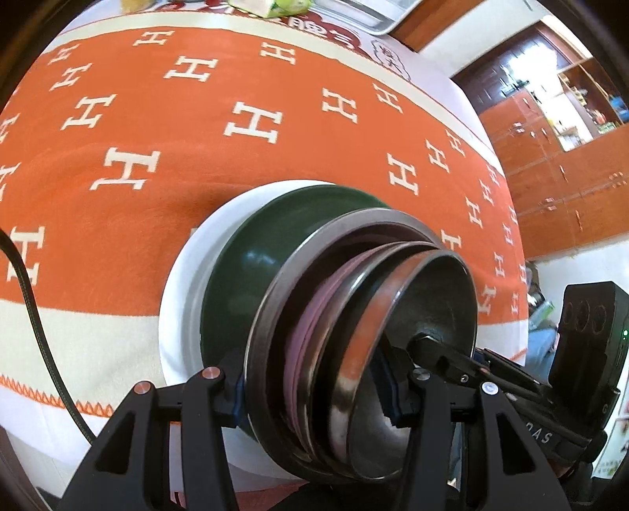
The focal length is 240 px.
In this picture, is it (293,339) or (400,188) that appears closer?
(293,339)

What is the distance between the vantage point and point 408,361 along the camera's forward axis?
88 mm

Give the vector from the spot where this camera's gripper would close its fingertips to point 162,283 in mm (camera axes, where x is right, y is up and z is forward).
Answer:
(-96, 24, 3)

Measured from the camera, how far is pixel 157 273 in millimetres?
133

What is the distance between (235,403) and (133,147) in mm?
191

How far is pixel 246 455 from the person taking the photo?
0.375ft

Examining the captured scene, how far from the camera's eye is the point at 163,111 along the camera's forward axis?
14.7cm

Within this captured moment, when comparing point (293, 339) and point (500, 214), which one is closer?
point (293, 339)

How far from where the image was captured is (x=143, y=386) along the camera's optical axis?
6.4 cm

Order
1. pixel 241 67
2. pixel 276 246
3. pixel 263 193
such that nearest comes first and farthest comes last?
pixel 276 246
pixel 263 193
pixel 241 67

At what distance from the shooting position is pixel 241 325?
11.4cm

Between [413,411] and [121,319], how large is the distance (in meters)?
0.17

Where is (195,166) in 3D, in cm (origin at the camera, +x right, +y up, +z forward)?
(-8.8, 7.5, 15.5)

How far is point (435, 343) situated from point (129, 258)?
7.91 inches

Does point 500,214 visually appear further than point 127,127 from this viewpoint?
Yes

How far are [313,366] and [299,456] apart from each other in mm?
53

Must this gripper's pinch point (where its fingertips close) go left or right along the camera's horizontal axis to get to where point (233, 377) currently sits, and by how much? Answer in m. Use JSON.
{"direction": "left", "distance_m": 0.029}

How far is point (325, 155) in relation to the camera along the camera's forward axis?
0.21 meters

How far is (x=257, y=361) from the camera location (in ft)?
0.27

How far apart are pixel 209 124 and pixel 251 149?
45 mm

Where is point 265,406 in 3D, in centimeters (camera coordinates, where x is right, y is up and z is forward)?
(-1.8, -5.3, 7.9)

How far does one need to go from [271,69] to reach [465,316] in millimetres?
302

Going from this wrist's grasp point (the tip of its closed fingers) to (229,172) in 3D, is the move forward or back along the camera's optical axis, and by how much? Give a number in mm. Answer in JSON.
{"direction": "forward", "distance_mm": 35}

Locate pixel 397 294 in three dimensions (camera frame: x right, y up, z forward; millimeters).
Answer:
(27, -9, 73)

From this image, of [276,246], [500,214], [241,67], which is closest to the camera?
[276,246]

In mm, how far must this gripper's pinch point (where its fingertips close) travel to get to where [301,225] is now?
58

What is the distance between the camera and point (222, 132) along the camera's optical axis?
0.17 m
